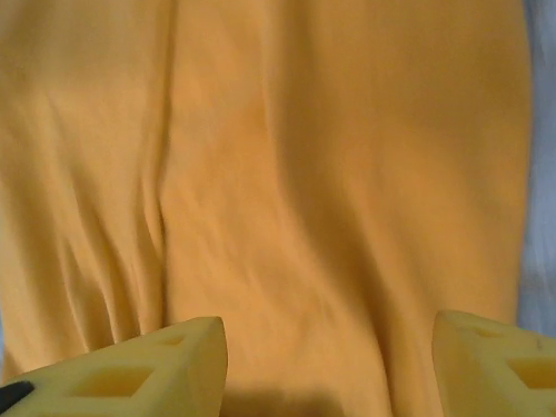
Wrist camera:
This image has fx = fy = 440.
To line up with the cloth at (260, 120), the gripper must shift left.
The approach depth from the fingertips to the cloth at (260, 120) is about 104 millimeters.
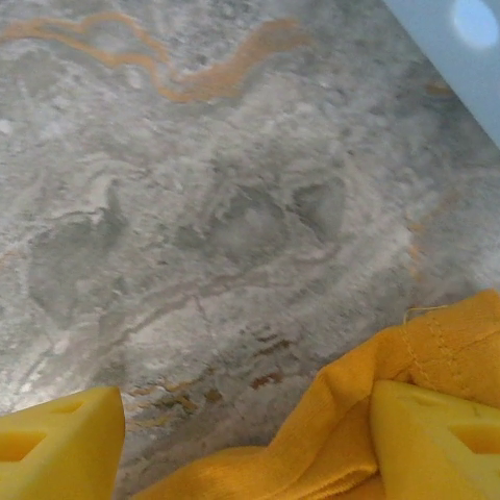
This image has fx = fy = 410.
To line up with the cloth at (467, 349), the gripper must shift right.
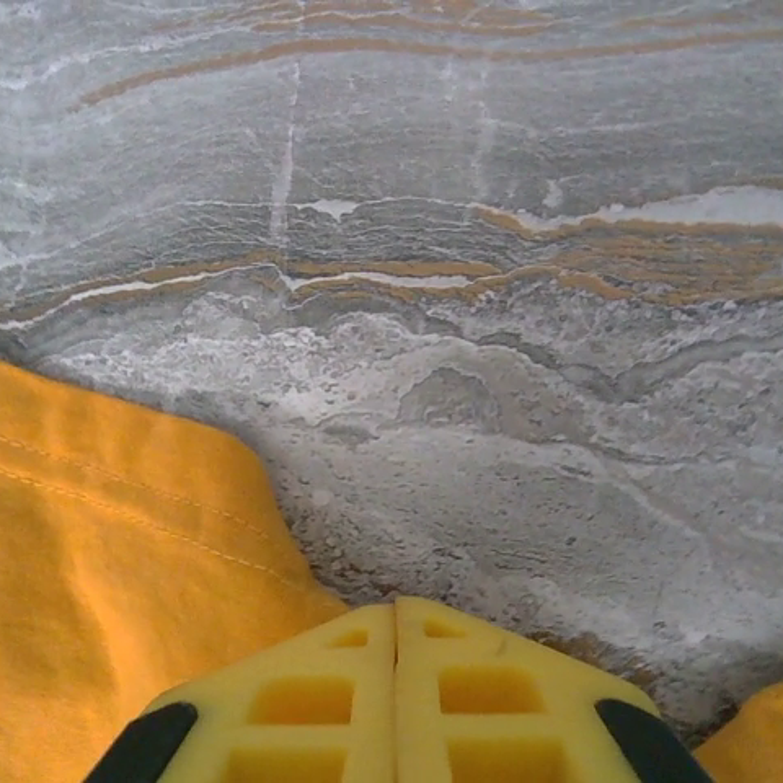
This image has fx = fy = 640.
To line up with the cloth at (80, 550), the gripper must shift left.
